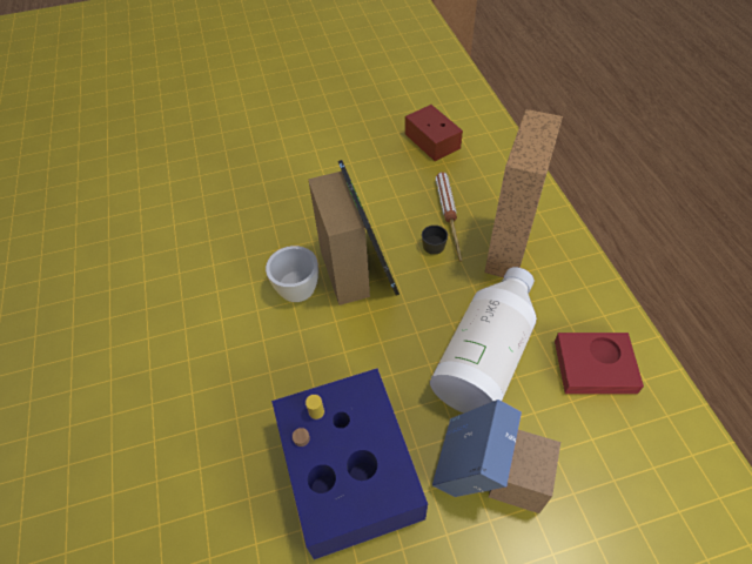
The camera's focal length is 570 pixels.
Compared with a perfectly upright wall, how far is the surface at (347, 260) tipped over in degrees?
0
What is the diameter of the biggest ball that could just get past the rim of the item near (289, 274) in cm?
5
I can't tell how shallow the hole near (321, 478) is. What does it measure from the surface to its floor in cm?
3
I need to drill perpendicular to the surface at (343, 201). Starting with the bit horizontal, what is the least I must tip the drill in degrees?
90
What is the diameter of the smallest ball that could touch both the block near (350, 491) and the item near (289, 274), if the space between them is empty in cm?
12
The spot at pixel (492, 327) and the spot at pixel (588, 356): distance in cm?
11
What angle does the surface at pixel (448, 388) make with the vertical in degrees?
0
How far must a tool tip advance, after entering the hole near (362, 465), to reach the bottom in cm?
3
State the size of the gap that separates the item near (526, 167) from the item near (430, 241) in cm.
5
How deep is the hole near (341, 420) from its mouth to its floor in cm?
3
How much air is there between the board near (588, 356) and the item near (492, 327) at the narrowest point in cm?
3
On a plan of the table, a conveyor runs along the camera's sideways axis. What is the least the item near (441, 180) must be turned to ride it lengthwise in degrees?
85
